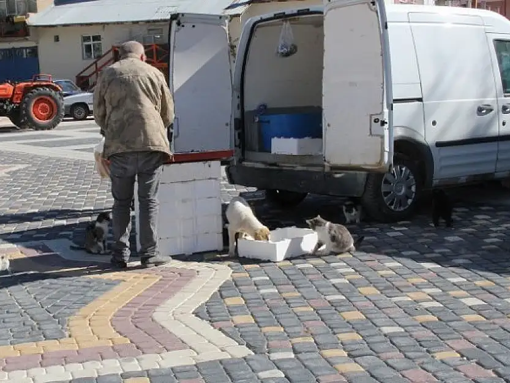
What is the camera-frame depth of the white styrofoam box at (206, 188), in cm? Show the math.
Opposite edges: (194, 188), (220, 188)
Actual span across the line of sight ≈ 24.1 cm
Span in the image = 220 − 194 = 26 px
Focal length ≈ 840 px
Depth = focal length × actual span / span in the image = 840 × 24.1 / 26 = 778.6 cm
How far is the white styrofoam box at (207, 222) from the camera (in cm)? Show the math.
Opposite edges: (195, 222), (222, 222)
Actual span across the line of sight ≈ 25.2 cm
Span in the image = 222 − 195 = 27 px
Depth = focal length × actual span / span in the image = 840 × 25.2 / 27 = 784.0 cm
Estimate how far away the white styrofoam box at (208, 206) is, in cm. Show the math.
Opposite edges: (195, 206), (221, 206)
Actual span across the line of sight ≈ 24.0 cm
Span in the image = 221 − 195 = 26 px
Depth = focal length × actual span / span in the image = 840 × 24.0 / 26 = 775.4 cm
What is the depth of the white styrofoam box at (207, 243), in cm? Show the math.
Opposite edges: (195, 243), (223, 241)
Actual span across the line of sight ≈ 25.6 cm
Span in the image = √((223 − 195)² + (243 − 241)²) = 28 px
Depth = focal length × actual span / span in the image = 840 × 25.6 / 28 = 768.0 cm
